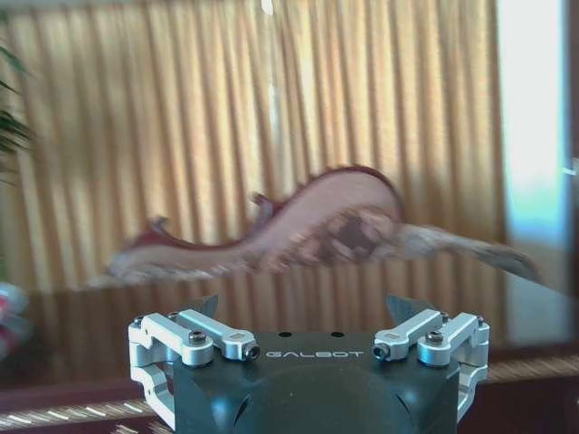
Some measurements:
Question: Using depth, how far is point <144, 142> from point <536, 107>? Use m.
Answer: Just about 2.405 meters.

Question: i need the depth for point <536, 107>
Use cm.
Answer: Approximately 186.4 centimeters.

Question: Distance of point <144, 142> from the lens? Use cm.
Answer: Point <144, 142> sits about 247.4 centimeters away.

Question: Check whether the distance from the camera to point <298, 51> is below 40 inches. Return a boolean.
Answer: false

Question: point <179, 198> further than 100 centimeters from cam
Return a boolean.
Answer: true

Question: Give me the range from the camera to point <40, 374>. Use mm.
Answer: Close to 442 millimeters.

